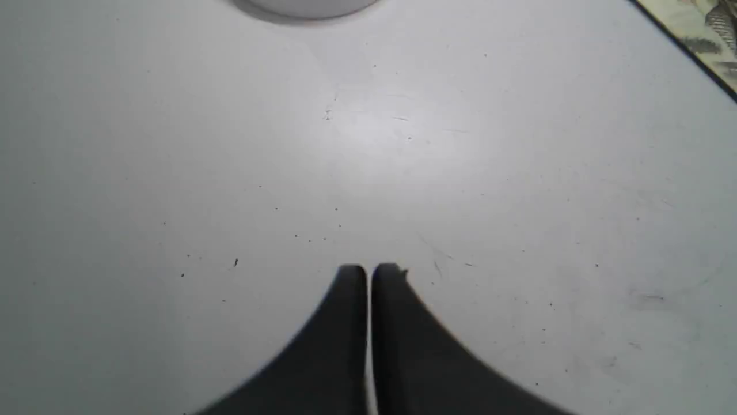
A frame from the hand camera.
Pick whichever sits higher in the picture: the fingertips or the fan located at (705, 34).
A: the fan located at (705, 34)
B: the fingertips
A

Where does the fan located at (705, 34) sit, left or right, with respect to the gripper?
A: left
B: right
B

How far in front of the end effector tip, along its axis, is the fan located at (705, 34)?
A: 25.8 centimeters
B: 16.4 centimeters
A

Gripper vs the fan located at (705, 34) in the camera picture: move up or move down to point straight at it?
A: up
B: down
A

